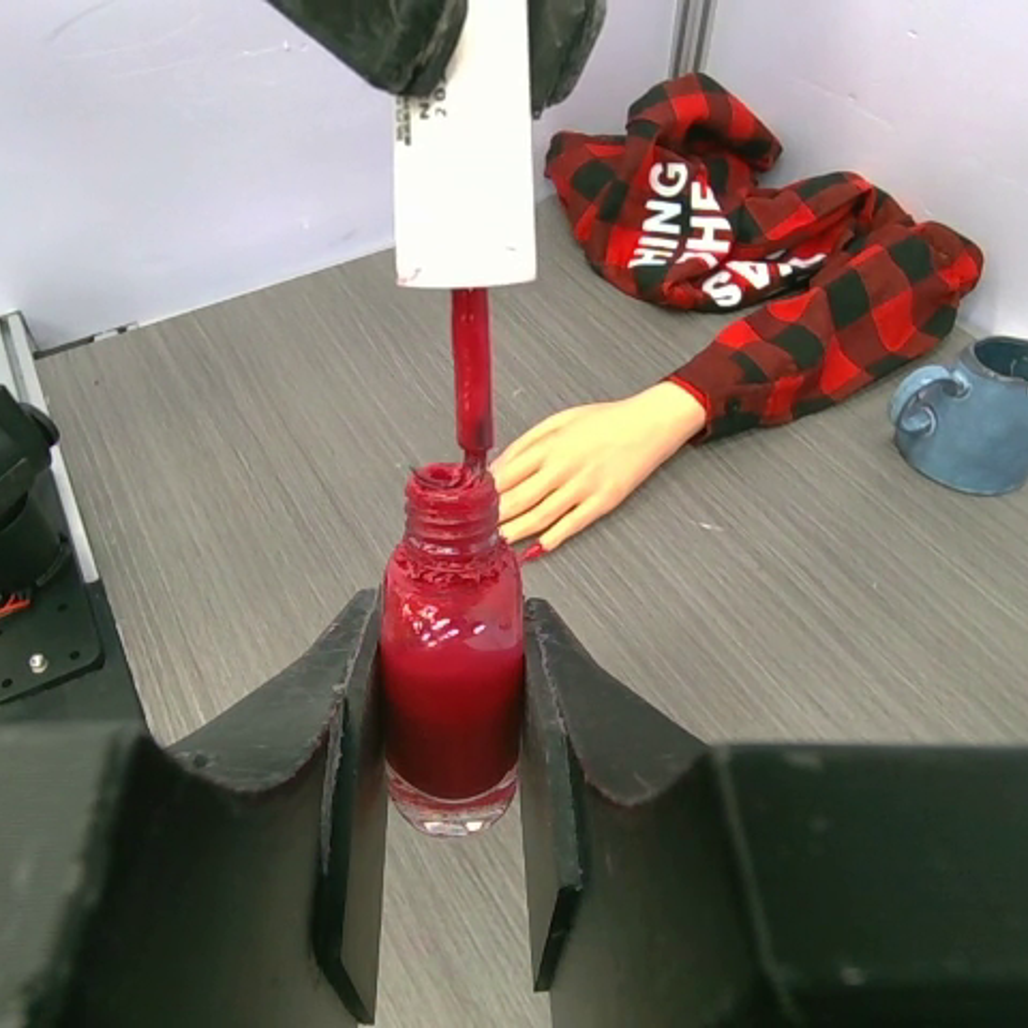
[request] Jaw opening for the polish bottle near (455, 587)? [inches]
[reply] I'd say 0.8 in.
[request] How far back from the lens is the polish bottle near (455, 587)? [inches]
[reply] It's 4.3 in away.
